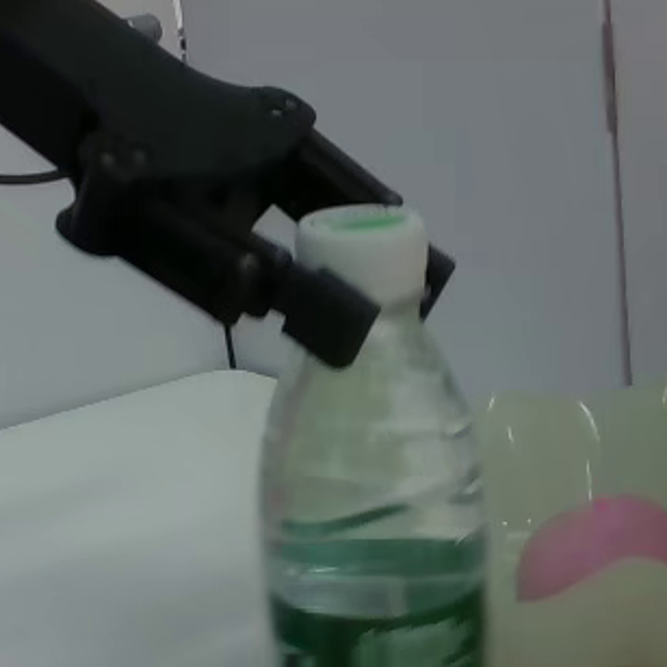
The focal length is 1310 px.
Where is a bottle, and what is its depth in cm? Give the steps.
Pixel: (373, 468)
Edge pixels: (266, 545), (484, 534)
Span in pixels = sqrt((484 - 266)^2 + (545 - 534)^2) = 218 px
Physical span ≈ 5.7 cm
Depth = focal length * physical span / span in pixels = 1310 * 5.7 / 218 = 34.3 cm
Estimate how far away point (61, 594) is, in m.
0.60
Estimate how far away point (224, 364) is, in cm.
97.9
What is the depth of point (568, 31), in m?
0.60
